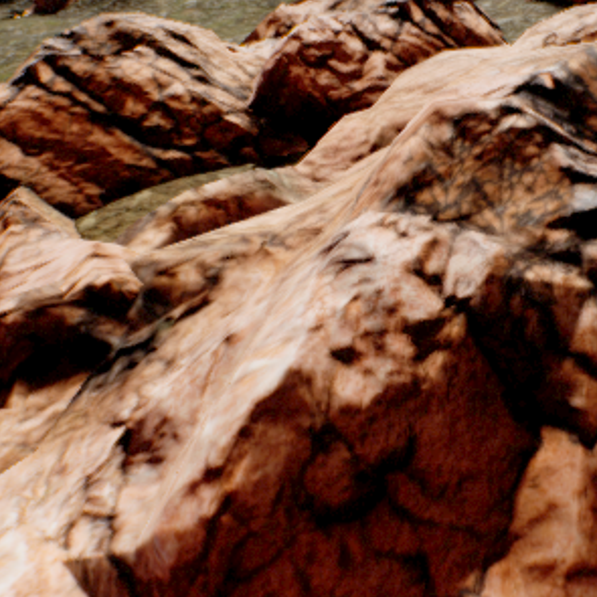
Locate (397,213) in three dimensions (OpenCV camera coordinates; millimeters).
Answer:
(1972, -1694, 12428)

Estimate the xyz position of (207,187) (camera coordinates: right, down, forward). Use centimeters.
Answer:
(-297, -391, 2261)

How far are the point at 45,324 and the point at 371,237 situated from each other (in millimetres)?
10483

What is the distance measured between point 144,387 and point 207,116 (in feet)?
60.0

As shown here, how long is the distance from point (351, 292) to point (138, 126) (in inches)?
904

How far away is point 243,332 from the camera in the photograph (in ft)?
45.4

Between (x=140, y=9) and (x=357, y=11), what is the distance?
38.8m

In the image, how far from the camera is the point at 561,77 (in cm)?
1273

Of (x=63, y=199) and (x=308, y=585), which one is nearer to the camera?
(x=308, y=585)

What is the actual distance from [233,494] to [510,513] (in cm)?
383

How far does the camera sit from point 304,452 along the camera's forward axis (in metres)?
8.98

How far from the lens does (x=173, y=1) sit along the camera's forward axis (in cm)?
6409

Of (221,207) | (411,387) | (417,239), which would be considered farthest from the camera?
(221,207)

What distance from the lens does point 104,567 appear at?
11696 millimetres

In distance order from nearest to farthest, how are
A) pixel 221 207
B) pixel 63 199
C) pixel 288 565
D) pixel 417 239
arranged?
1. pixel 288 565
2. pixel 417 239
3. pixel 221 207
4. pixel 63 199

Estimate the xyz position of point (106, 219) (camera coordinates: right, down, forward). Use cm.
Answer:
(-769, -345, 2824)

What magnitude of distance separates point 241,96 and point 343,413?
1049 inches

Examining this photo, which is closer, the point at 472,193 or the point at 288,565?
the point at 288,565

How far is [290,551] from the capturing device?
8.85 metres

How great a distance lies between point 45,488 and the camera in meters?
14.8

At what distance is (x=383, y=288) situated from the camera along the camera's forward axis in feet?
33.7

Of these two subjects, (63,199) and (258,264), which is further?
(63,199)

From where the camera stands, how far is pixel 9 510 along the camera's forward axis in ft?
47.7
